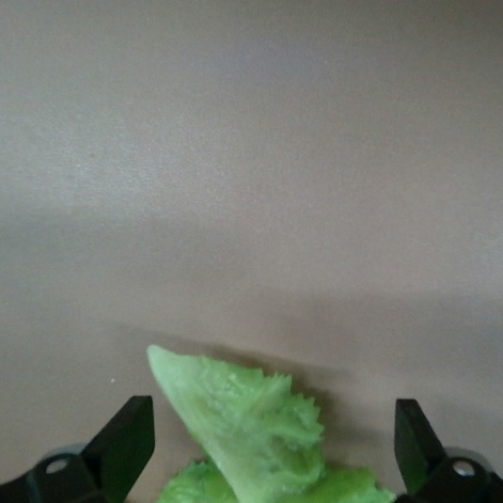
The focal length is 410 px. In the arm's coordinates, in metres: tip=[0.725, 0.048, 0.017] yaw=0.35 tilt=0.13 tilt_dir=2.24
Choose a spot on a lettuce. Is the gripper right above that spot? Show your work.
Lettuce: pixel (257, 431)
Going straight down, the gripper lands at: (277, 408)
Error right in the image ≈ -0.007 m
Error up in the image ≈ -0.006 m
Image right, in the arm's axes = (cos(yaw), sin(yaw)) = (cos(0.35), sin(0.35)) = (0.939, 0.343)
Image up, in the arm's axes = (-sin(yaw), cos(yaw)) = (-0.343, 0.939)
Move = error right * image right + error up * image up = -0.007 * (0.939, 0.343) + (-0.006) * (-0.343, 0.939) = (-0.005, -0.008) m
Goal = tip + move = (0.725, 0.048) + (-0.005, -0.008) = (0.720, 0.040) m
Length of the move = sqrt((-0.005)^2 + (-0.008)^2) = 0.009 m
Lined up (within 0.02 m)? 0.009 < 0.02, so yes
